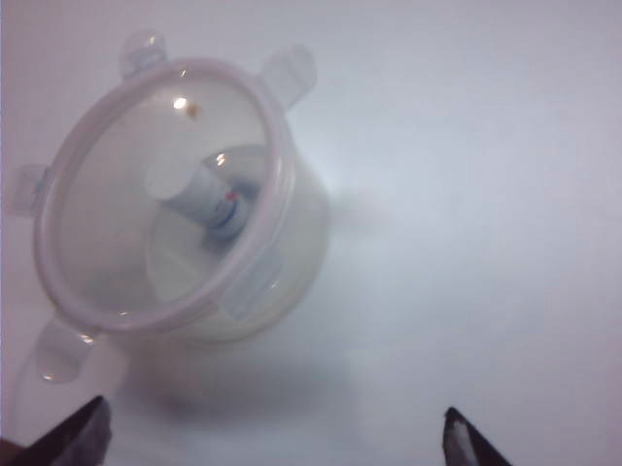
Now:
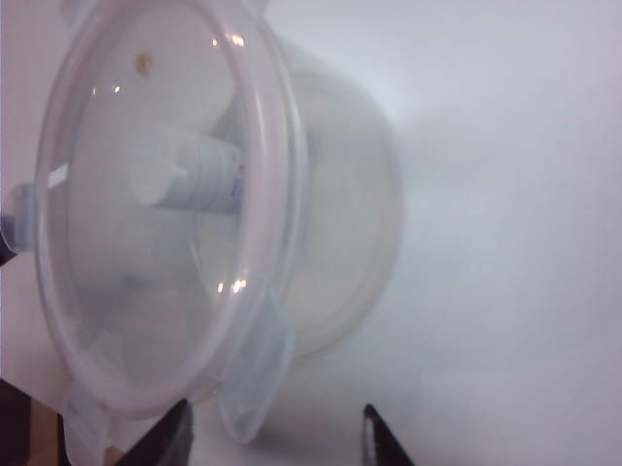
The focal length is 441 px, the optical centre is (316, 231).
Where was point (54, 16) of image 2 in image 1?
[39, 45]
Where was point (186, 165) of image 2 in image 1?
[196, 179]
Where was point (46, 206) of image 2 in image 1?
[56, 186]
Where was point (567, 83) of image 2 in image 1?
[428, 189]
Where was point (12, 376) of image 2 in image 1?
out of view
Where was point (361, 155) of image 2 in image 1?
[304, 207]
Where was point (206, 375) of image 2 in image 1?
[207, 298]
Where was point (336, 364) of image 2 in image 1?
[258, 347]
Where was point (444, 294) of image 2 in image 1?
[344, 299]
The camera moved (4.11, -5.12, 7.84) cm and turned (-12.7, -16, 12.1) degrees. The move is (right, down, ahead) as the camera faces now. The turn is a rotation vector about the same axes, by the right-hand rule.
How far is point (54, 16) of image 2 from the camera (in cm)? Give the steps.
Same point in image 1: (39, 45)
Lens distortion: small
With the camera's turn undone = (39, 45) rotated by (12.7, 16, -12.1) degrees = (130, 4)
Parallax in x = 130 - 54 = 76 px
Pixels from centre = 130 - 316 = -186 px
Depth = (focal length * move right - pixels from centre * move ahead) / parallax = (441 * 4.11 - (-186) * 7.84) / 76 = (1812.51 - (-1458.24)) / 76 = 3270.75 / 76 = 43.0 cm
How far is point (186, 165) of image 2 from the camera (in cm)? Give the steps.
Same point in image 1: (196, 179)
Lens distortion: small
With the camera's turn undone = (196, 179) rotated by (12.7, 16, -12.1) degrees = (300, 94)
Parallax in x = 300 - 186 = 114 px
Pixels from centre = 300 - 316 = -16 px
Depth = (focal length * move right - pixels from centre * move ahead) / parallax = (441 * 4.11 - (-16) * 7.84) / 114 = (1812.51 - (-125.44)) / 114 = 1937.95 / 114 = 17.0 cm
